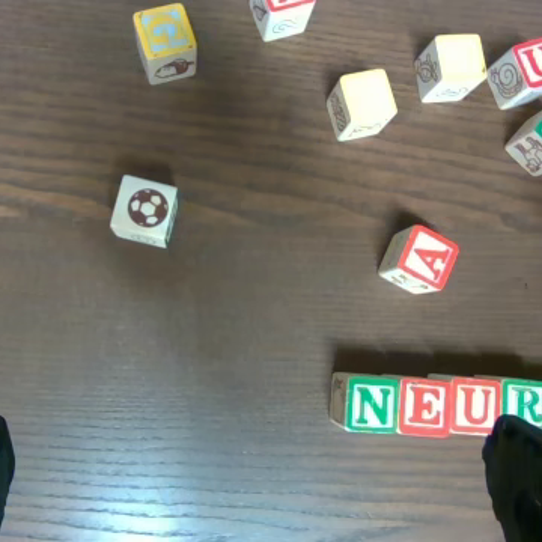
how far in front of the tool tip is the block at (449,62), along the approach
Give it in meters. Around 0.254 meters forward.
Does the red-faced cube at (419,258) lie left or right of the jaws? Right, judging by the image.
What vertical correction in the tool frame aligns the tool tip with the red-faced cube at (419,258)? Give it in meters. Shift 0.043 meters down.
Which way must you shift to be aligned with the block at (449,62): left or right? Right, I think.
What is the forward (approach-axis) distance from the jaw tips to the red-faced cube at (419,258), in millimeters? Looks like 183 millimeters.
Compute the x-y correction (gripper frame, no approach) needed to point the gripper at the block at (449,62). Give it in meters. Move 0.126 meters right and 0.056 meters up.
